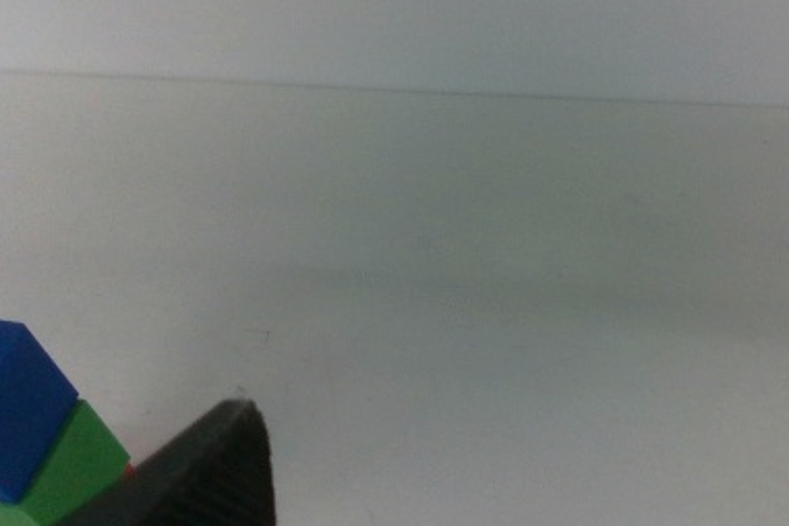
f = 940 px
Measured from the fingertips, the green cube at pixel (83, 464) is 33.5 centimetres away.
